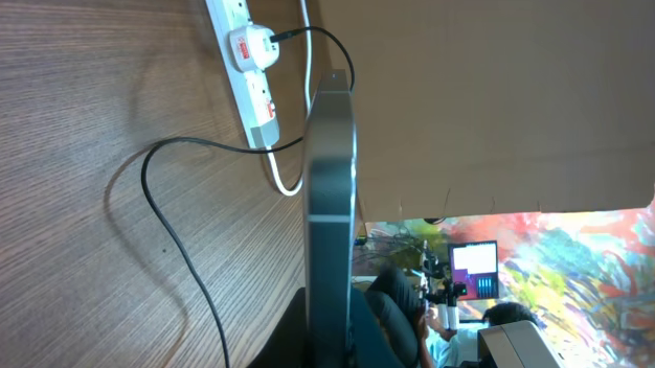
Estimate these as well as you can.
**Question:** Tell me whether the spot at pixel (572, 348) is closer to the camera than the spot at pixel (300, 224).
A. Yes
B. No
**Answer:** B

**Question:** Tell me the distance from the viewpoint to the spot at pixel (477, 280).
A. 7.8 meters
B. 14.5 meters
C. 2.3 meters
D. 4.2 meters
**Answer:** C

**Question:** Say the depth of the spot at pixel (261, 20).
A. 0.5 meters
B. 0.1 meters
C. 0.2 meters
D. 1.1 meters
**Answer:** A

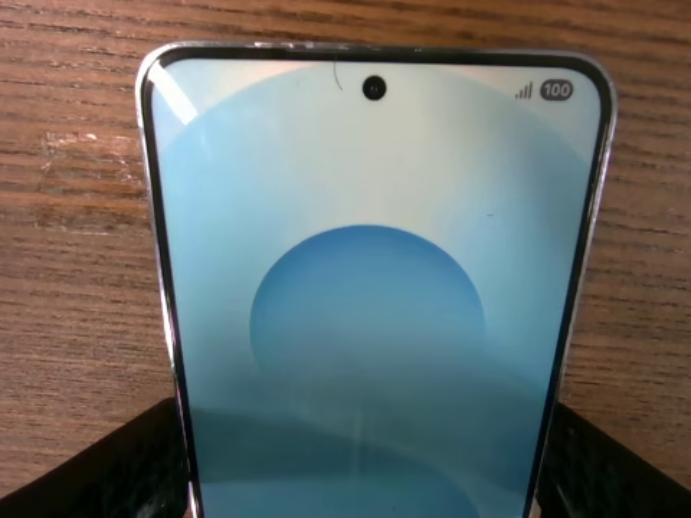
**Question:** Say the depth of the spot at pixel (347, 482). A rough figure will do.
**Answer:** 0.1 meters

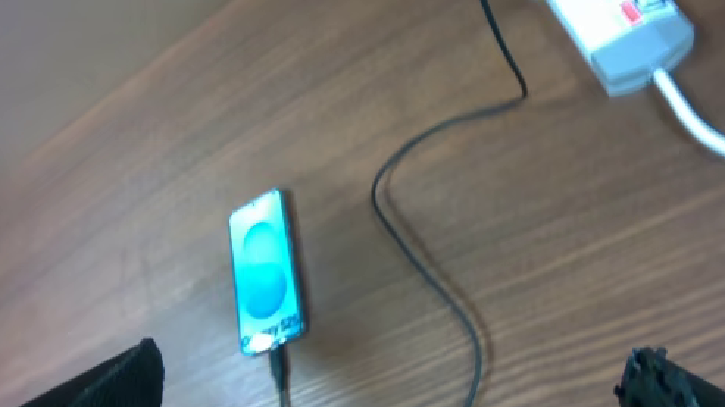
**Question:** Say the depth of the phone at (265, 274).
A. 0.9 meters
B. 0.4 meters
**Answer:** B

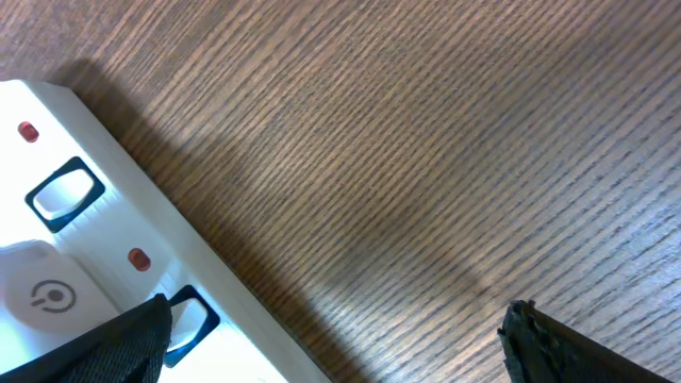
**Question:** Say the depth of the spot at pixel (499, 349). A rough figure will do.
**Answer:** 0.1 meters

